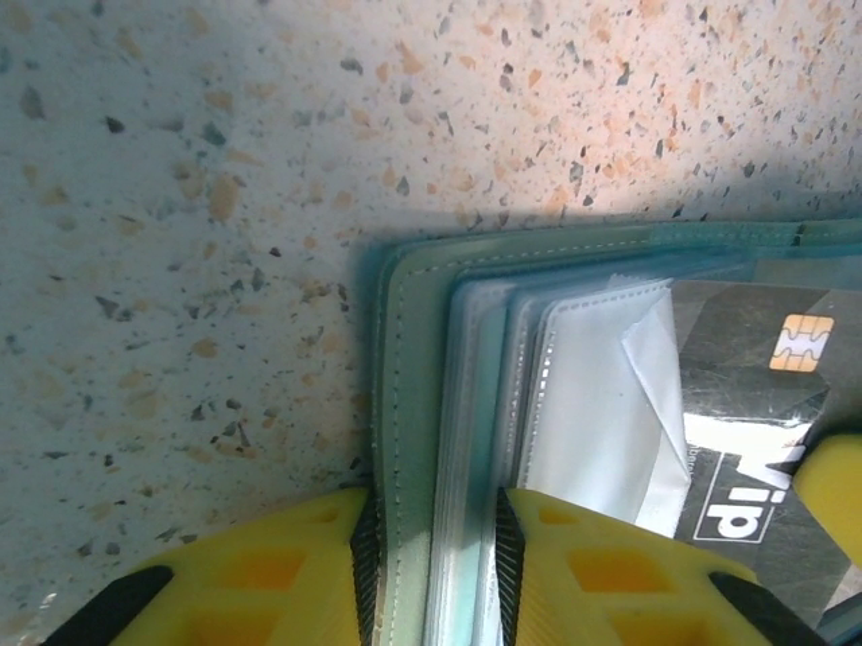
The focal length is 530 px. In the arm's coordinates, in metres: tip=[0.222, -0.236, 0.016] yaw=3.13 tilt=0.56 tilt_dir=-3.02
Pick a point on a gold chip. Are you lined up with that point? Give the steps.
Gold chip: pixel (802, 343)
Where the gripper would land: (438, 514)
Error right in the picture: about 0.064 m
Error up in the picture: about 0.027 m
Picture right, in the arm's axes = (cos(yaw), sin(yaw)) = (cos(3.13), sin(3.13)) = (-1.000, 0.012)
Picture up, in the arm's axes = (-sin(yaw), cos(yaw)) = (-0.012, -1.000)
Move = error right * picture right + error up * picture up = 0.064 * (-1.000, 0.012) + 0.027 * (-0.012, -1.000) = (-0.064, -0.026) m
Target = tip + move = (0.222, -0.236) + (-0.064, -0.026) = (0.158, -0.262) m
Length of the move = sqrt((-0.064)^2 + (-0.026)^2) = 0.069 m
Lined up (within 0.02 m)? 0.069 >= 0.02, so no
